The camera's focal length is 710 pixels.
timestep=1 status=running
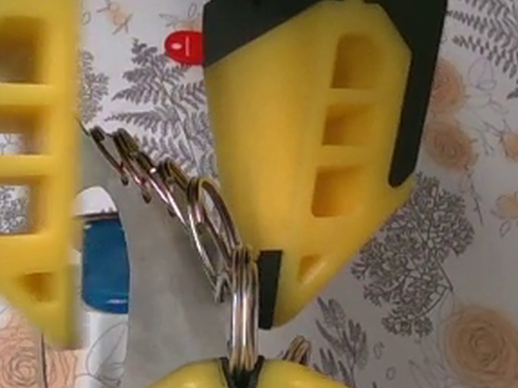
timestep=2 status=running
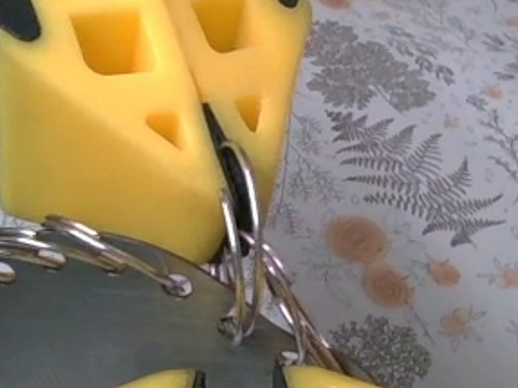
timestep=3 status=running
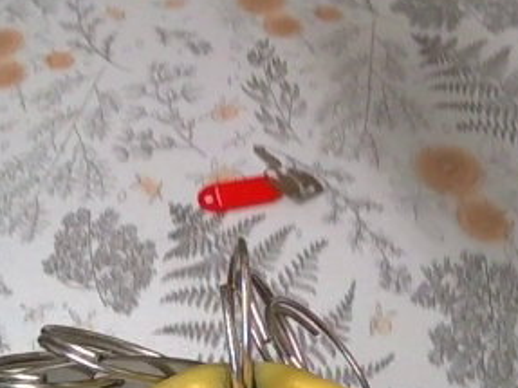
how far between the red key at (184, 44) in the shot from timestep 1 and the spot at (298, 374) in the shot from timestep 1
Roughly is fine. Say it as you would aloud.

thirty centimetres

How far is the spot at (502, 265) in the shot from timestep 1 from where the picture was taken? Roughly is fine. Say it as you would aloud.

thirty-four centimetres

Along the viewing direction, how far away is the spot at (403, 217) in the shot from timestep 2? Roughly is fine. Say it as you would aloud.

forty-eight centimetres

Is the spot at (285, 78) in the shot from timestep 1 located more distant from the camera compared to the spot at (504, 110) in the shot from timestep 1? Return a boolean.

false

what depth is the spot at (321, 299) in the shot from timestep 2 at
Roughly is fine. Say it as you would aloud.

forty-two centimetres

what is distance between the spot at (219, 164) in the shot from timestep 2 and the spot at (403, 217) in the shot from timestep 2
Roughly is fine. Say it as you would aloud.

thirty-nine centimetres

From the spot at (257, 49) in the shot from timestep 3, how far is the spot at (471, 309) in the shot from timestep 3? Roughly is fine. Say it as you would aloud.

twenty-four centimetres

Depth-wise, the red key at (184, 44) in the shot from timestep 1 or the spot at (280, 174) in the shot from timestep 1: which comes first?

the spot at (280, 174) in the shot from timestep 1

